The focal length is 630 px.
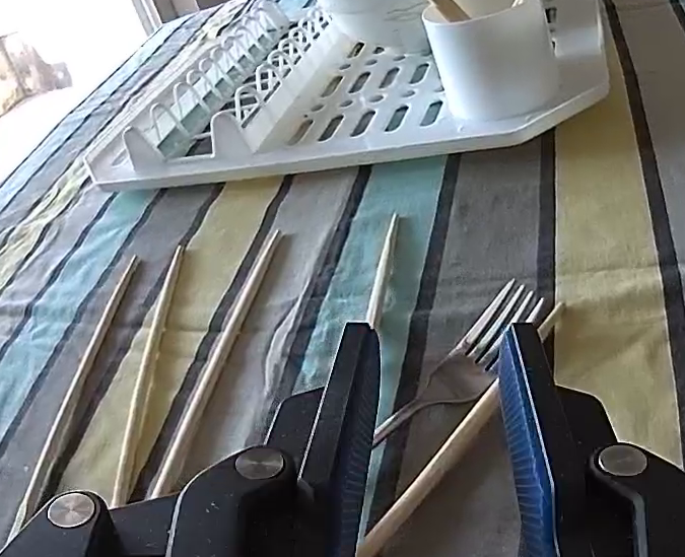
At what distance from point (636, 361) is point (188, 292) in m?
0.223

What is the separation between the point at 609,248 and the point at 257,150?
237 millimetres

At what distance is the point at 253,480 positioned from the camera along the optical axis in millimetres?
80

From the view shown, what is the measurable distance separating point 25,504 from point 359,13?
1.178 feet

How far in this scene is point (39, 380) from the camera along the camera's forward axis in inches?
12.34

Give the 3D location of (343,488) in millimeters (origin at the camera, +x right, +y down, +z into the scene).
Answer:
(0, 28, 81)

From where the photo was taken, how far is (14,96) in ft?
11.637

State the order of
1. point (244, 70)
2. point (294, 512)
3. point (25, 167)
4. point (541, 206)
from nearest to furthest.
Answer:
point (294, 512) → point (541, 206) → point (244, 70) → point (25, 167)

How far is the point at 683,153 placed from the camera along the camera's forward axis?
10.75 inches

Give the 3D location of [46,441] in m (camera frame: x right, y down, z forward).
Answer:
(-0.147, 0.084, 0.277)

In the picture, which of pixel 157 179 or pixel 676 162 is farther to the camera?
pixel 157 179

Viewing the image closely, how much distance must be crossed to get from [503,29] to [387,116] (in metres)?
0.105

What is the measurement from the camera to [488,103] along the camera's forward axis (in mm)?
320

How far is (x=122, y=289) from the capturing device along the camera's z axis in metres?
0.345

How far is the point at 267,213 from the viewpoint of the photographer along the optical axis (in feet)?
1.167

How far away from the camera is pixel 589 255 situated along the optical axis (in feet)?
0.821

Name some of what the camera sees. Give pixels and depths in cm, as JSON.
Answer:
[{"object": "fork", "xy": [468, 369], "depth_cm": 23.1}]

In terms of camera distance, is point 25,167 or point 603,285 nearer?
point 603,285
